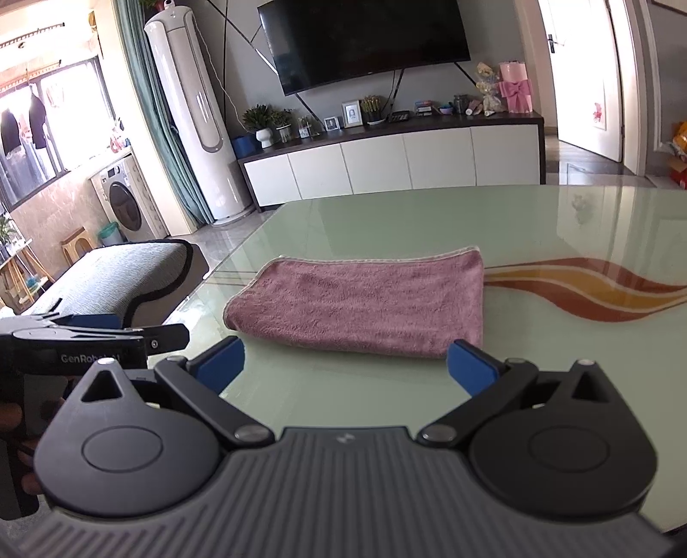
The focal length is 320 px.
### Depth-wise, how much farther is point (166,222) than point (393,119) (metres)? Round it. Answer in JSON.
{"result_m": 0.6}

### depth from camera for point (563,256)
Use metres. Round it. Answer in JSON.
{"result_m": 0.4}

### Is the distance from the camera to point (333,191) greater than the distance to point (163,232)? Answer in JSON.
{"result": false}

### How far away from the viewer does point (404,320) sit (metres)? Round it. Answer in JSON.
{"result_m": 0.4}

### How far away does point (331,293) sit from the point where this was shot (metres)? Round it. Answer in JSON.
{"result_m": 0.4}

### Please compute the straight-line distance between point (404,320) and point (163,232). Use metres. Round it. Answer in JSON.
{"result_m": 2.7}

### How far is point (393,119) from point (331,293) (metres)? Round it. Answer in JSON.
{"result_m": 1.6}

